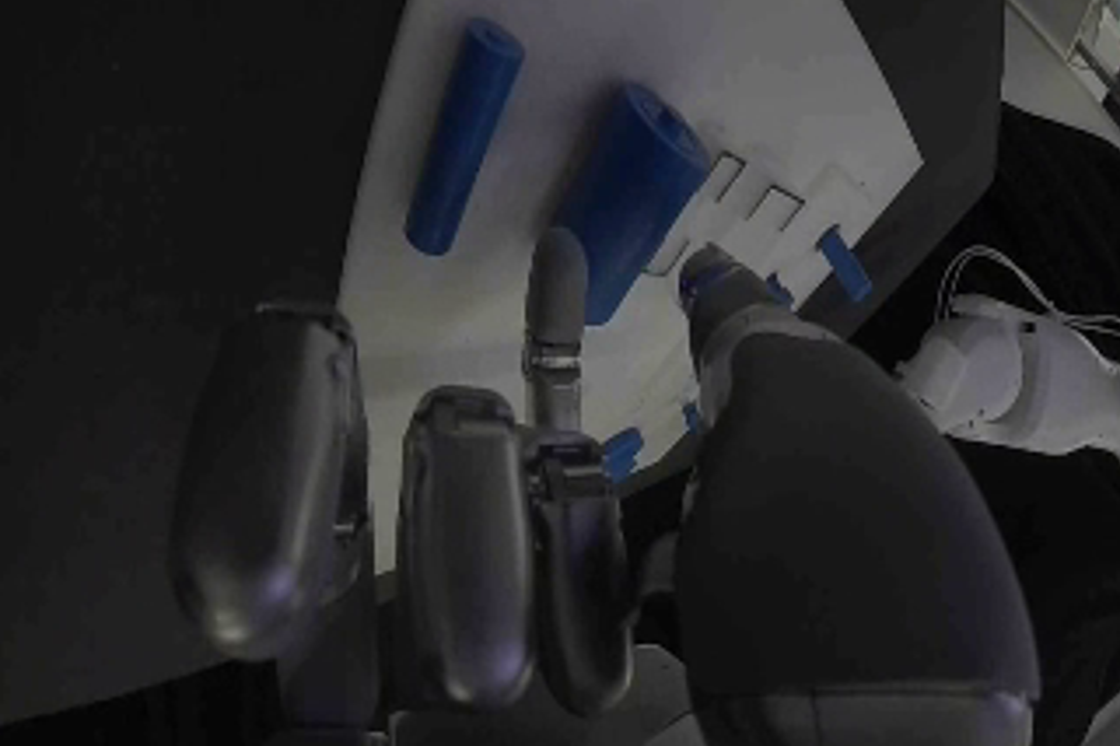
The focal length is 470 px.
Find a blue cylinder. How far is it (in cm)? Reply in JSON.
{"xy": [484, 64], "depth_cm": 8.7}
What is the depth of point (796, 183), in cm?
23.2
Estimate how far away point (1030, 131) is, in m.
1.055
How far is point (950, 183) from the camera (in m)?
0.438
